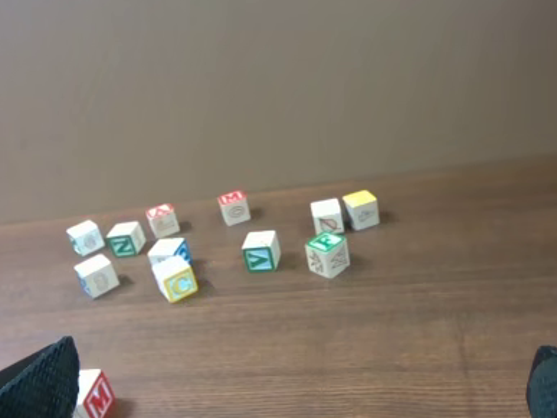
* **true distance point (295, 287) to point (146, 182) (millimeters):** 327
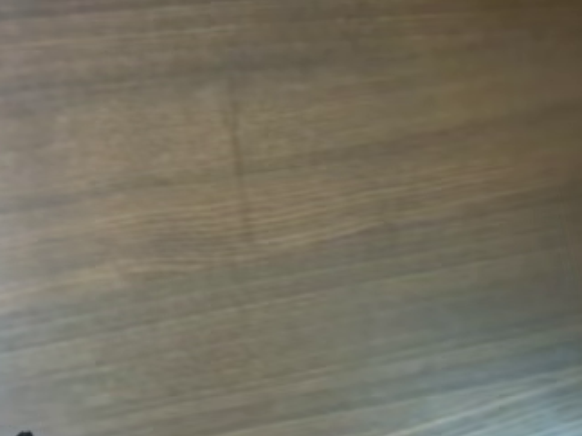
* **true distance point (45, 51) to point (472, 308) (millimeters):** 282
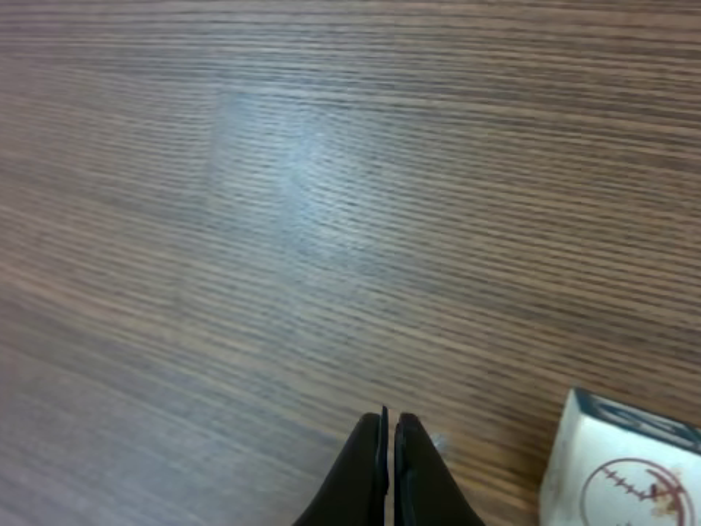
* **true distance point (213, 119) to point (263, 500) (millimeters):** 133
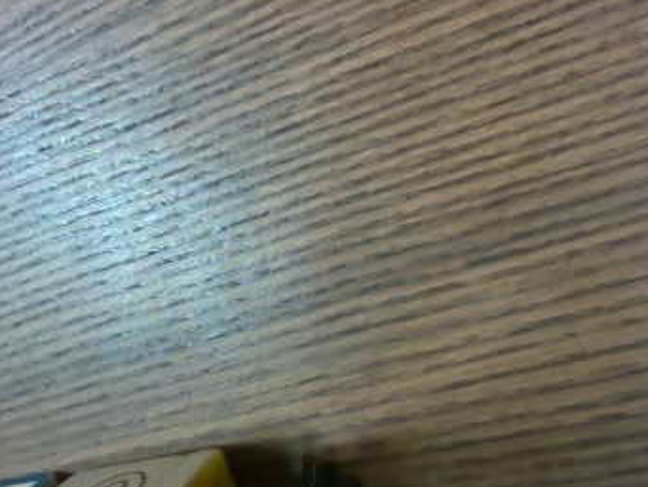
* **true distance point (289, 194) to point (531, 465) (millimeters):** 53
